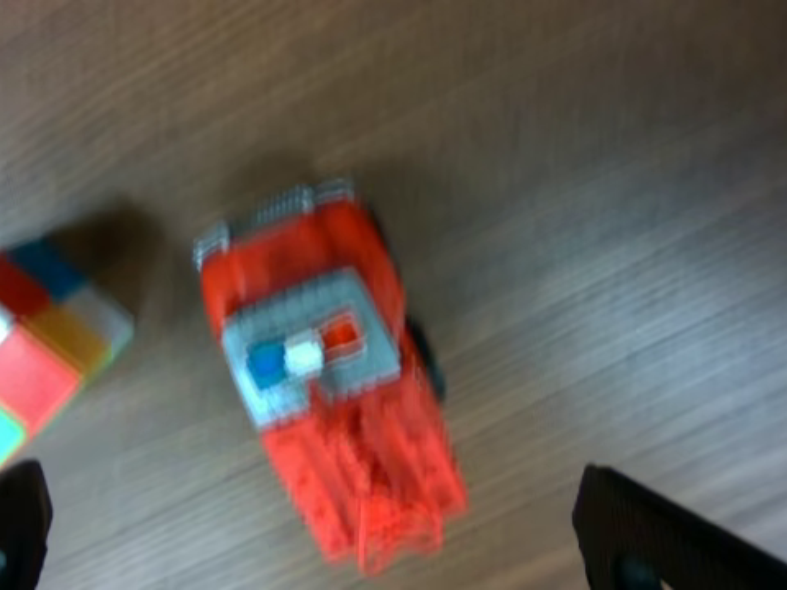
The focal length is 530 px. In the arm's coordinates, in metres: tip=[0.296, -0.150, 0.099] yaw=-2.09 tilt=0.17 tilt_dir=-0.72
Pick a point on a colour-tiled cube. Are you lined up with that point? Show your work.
Colour-tiled cube: pixel (10, 330)
Where the gripper would land: (310, 366)
Gap right in the image ~ -0.084 m
Gap up in the image ~ 0.010 m
Image right, in the arm's axes = (cos(yaw), sin(yaw)) = (cos(-2.09), sin(-2.09)) = (-0.496, -0.868)
Image up, in the arm's axes = (-sin(yaw), cos(yaw)) = (0.868, -0.496)
Move = gap right * image right + gap up * image up = -0.084 * (-0.496, -0.868) + 0.010 * (0.868, -0.496) = (0.050, 0.068) m
New position = tip + move = (0.296, -0.150) + (0.050, 0.068) = (0.346, -0.082) m
Distance to move = sqrt(0.050**2 + 0.068**2) = 0.084 m
Lined up (within 0.02 m)? 0.084 >= 0.02, so no
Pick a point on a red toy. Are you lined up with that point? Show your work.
Red toy: pixel (305, 295)
Where the gripper would land: (310, 366)
Gap right in the image ~ -0.001 m
Gap up in the image ~ 0.019 m
Image right, in the arm's axes = (cos(yaw), sin(yaw)) = (cos(-2.09), sin(-2.09)) = (-0.496, -0.868)
Image up, in the arm's axes = (-sin(yaw), cos(yaw)) = (0.868, -0.496)
Move = gap right * image right + gap up * image up = -0.001 * (-0.496, -0.868) + 0.019 * (0.868, -0.496) = (0.017, -0.009) m
New position = tip + move = (0.296, -0.150) + (0.017, -0.009) = (0.313, -0.159) m
Distance to move = sqrt(0.017**2 + (-0.009)**2) = 0.019 m
Lined up (within 0.02 m)? 0.019 < 0.02, so yes
